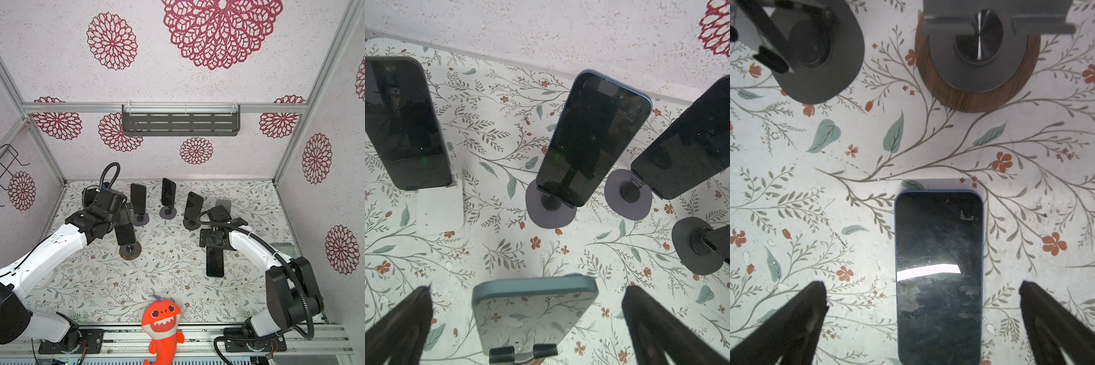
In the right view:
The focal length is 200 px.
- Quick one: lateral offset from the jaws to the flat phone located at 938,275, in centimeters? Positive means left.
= -1.2
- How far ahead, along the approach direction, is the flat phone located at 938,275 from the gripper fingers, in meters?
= 0.055
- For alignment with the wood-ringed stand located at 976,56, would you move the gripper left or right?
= right
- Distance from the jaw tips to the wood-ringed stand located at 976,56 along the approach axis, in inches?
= 4.3
